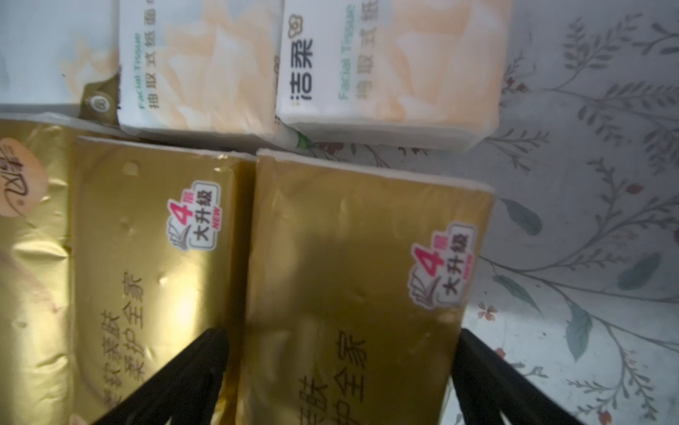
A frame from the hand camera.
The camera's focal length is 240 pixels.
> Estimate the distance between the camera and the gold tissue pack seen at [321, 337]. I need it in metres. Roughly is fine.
0.08 metres
